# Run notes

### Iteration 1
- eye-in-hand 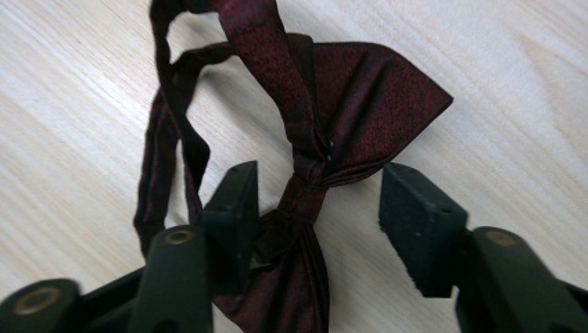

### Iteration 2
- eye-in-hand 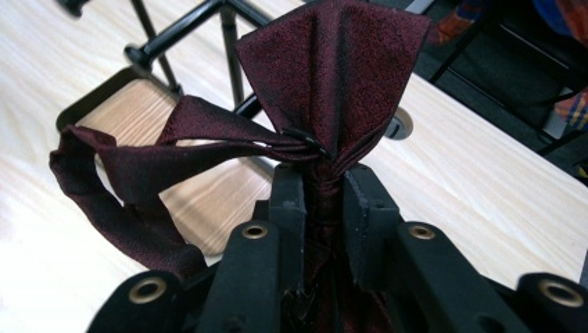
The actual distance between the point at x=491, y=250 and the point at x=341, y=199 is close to 0.30 meters.
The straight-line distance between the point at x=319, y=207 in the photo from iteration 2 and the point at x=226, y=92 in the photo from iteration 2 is 0.28 meters.
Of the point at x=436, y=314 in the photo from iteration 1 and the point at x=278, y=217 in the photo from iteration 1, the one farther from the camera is the point at x=436, y=314 in the photo from iteration 1.
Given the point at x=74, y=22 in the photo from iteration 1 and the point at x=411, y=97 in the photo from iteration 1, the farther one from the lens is the point at x=74, y=22 in the photo from iteration 1.
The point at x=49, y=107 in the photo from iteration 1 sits 0.14 meters from the camera.
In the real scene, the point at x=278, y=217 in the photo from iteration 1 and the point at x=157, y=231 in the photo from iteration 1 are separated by 0.07 meters, point to point.
